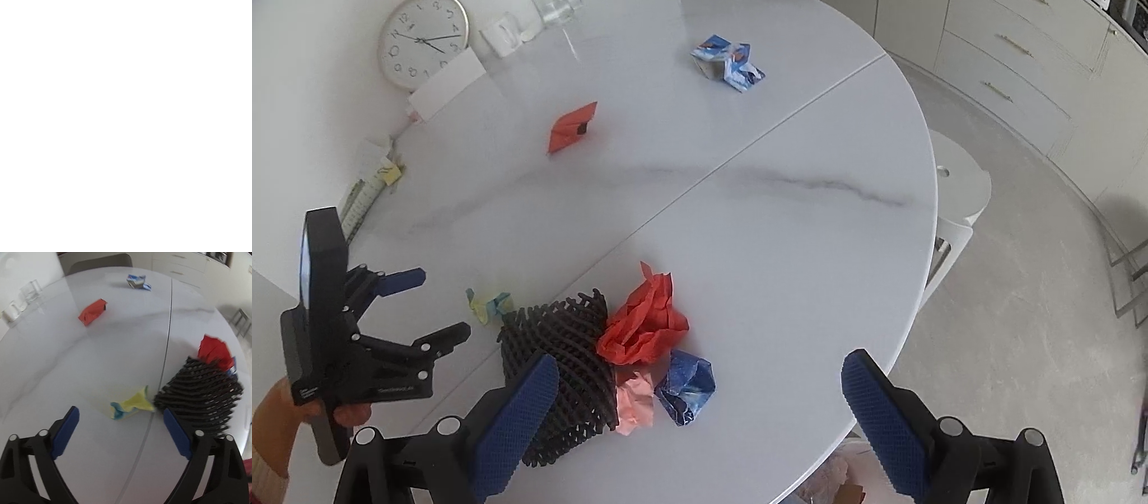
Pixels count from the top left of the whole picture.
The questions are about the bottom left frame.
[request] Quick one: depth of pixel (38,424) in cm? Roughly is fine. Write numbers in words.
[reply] sixteen centimetres
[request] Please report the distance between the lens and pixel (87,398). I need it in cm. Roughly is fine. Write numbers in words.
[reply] eighteen centimetres
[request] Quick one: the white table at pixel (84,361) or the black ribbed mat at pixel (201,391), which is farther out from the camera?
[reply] the white table
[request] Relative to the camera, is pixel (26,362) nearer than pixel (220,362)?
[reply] no
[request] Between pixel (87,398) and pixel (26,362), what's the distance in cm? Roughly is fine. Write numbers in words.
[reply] twenty centimetres
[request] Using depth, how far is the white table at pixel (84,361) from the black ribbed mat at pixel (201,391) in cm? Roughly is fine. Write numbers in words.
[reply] twenty centimetres
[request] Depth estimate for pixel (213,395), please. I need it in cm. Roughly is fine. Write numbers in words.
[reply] thirteen centimetres
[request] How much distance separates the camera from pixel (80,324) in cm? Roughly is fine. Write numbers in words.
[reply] twenty-five centimetres
